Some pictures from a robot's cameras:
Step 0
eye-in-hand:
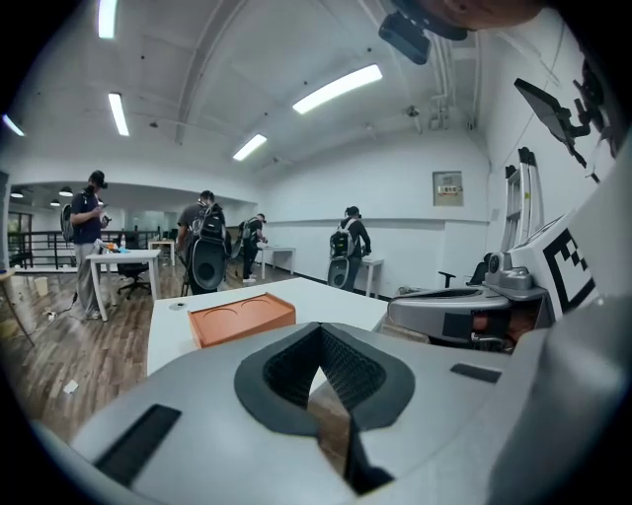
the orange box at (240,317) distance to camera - 0.31 meters
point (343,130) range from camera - 2.34 meters
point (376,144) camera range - 2.35 meters
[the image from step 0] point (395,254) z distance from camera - 2.37 meters
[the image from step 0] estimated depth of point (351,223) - 2.08 meters
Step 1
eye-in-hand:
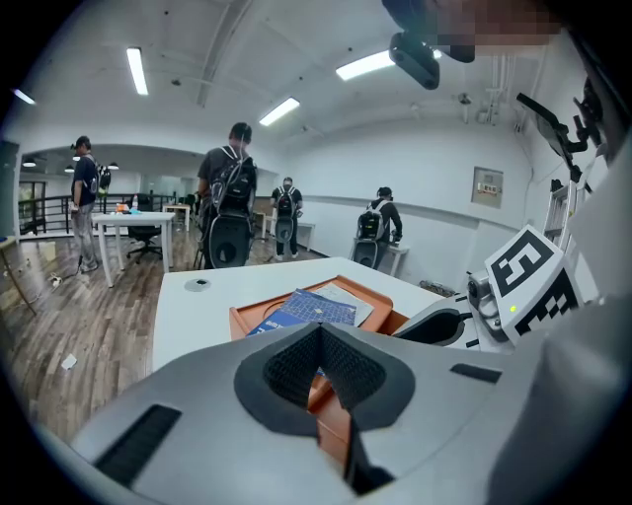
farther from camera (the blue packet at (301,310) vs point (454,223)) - point (454,223)
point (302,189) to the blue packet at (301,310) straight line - 4.08 meters
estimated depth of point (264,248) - 3.30 meters
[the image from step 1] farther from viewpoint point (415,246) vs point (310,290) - point (415,246)
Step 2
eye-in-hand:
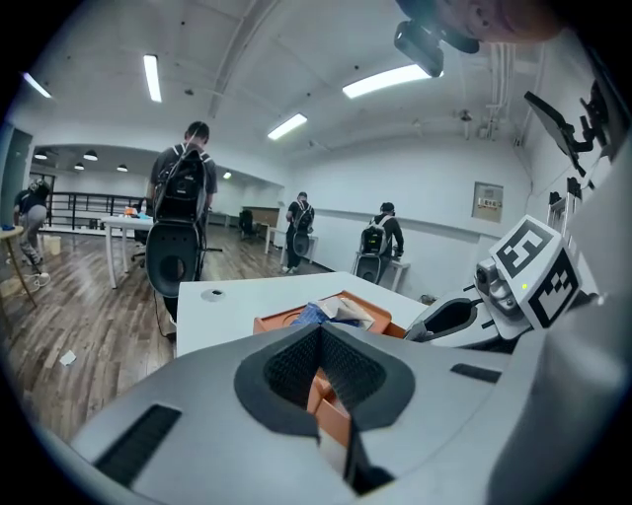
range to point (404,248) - 2.36 meters
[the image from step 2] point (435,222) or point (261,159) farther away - point (261,159)
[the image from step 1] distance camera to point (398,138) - 2.10 meters
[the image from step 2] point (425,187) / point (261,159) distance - 4.10 meters
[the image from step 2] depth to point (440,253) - 1.97 meters
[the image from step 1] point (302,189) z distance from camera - 3.85 meters
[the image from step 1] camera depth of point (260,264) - 2.46 meters
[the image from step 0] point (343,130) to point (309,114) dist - 0.70 meters
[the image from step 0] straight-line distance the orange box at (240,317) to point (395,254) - 2.54 meters
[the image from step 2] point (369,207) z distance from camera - 2.78 meters
